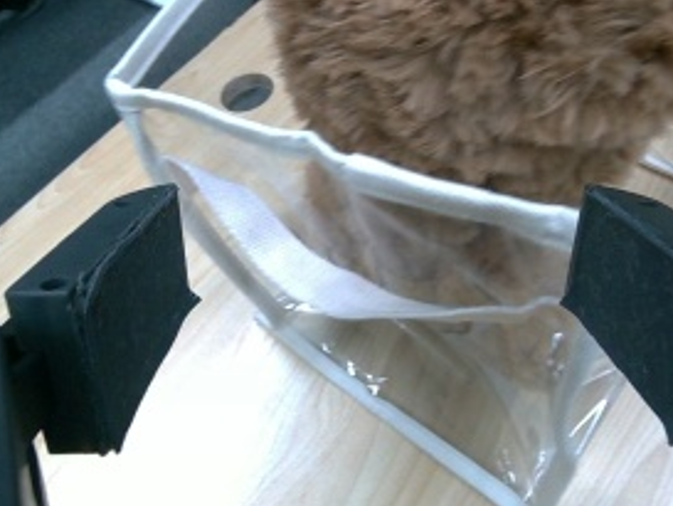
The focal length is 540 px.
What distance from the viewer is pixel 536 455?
0.933ft

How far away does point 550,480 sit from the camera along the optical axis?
0.277 metres

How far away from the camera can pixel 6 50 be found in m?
1.843

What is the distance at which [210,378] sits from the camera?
1.127 ft

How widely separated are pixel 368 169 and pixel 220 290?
262 mm

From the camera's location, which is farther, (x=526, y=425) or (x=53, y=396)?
(x=526, y=425)

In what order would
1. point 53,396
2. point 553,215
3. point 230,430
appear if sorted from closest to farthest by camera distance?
point 53,396
point 553,215
point 230,430

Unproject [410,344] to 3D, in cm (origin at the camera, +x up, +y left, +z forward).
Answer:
(-5.6, -4.5, 32.9)

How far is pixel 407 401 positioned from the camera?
311mm

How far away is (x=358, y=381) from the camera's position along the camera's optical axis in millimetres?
322

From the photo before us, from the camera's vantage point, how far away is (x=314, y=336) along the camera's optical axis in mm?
344

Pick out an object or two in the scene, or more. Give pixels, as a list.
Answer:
- plush (489, 53)

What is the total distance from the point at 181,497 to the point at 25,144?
1556mm

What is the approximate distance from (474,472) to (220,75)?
40.7 centimetres

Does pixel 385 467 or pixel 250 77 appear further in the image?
pixel 250 77

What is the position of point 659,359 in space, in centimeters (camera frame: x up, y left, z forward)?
(-1.6, -4.9, 8.1)

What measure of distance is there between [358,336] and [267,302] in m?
0.061

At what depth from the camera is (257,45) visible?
1.712ft
